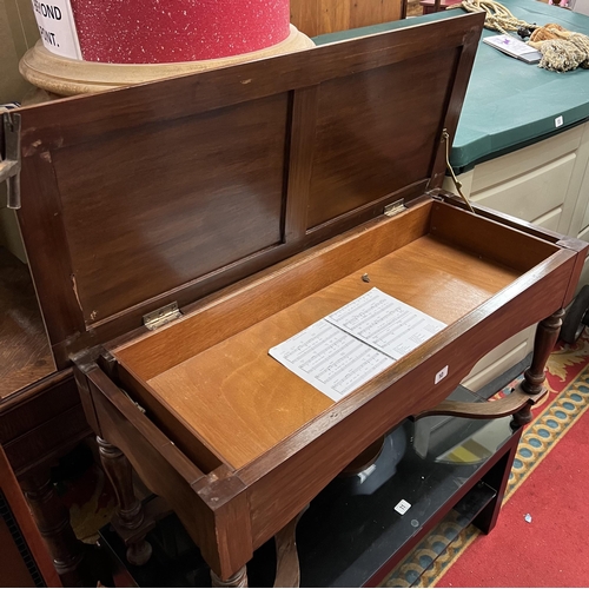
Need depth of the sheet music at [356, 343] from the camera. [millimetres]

1695 millimetres

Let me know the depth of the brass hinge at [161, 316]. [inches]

62.6 inches

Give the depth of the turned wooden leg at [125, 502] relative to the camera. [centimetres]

164.9 centimetres

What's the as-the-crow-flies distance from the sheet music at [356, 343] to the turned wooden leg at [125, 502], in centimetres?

51.1 centimetres

